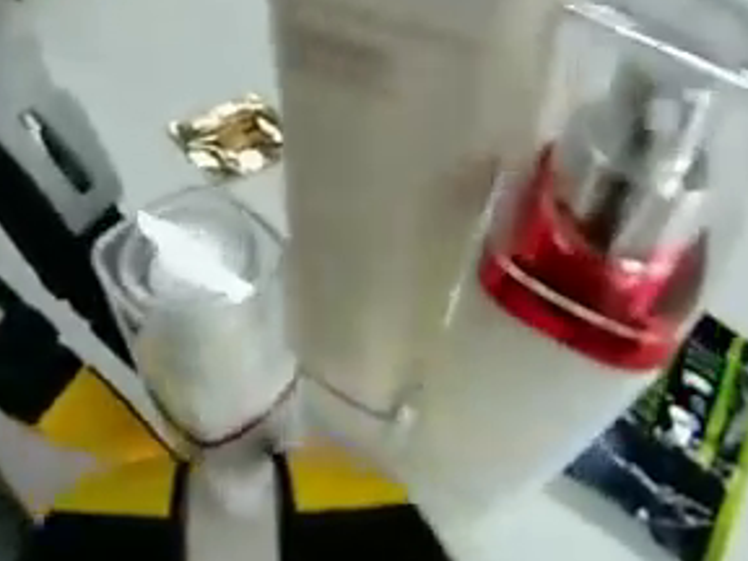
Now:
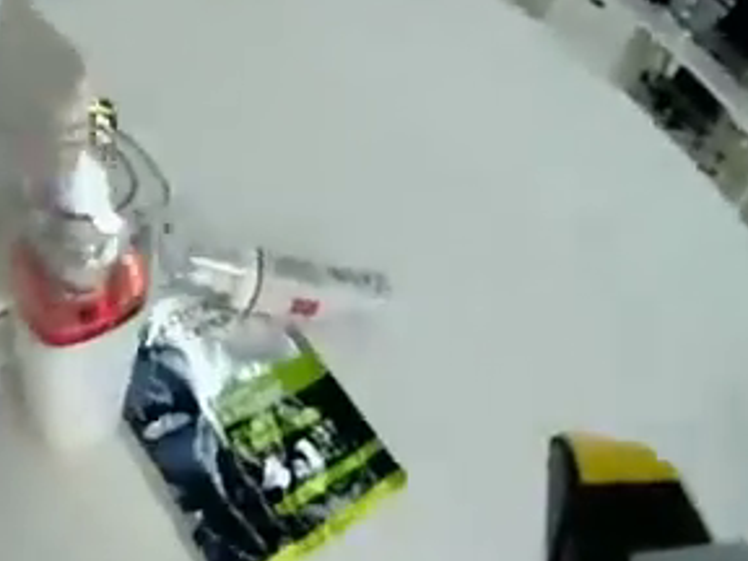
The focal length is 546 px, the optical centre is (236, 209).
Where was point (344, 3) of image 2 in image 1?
out of view
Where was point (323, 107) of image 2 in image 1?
hidden
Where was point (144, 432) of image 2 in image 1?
hidden
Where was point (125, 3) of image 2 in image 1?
[201, 3]
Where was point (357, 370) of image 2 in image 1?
hidden
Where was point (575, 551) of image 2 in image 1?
on the gripper
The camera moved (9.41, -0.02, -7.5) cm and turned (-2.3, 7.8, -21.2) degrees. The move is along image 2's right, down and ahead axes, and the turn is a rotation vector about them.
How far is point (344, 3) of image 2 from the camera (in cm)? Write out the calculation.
Match in image 1: out of view, so can't triangulate
Depth ≈ 66.4 cm
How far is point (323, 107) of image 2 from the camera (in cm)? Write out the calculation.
Match in image 1: hidden, so can't triangulate
Depth ≈ 47.7 cm
